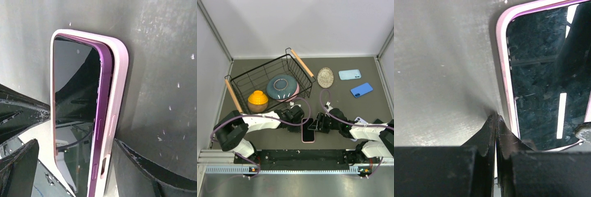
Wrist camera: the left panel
Distance from the end of the fingers to the phone located at x=73, y=116, please. Measure in centimeters. roughly 2.3 centimeters
State the lateral offset of the case located at x=118, y=97 with respect to the gripper tips. Measure in centimeters. Roughly 2.9 centimeters right.
Give the along-axis distance from the fingertip plane to the case located at x=118, y=97. Measure in centimeters. That'd be 1.2 centimeters.
